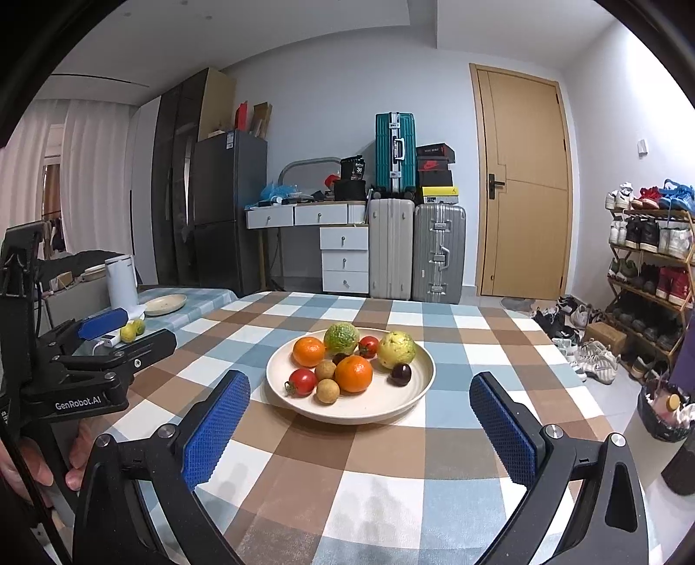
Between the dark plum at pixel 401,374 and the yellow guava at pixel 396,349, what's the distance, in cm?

3.2

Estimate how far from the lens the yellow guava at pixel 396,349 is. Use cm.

31.6

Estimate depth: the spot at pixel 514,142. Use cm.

174.8

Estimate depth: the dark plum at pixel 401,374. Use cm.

29.8

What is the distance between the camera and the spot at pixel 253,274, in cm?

220.7

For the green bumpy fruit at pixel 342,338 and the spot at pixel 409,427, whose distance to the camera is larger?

green bumpy fruit at pixel 342,338

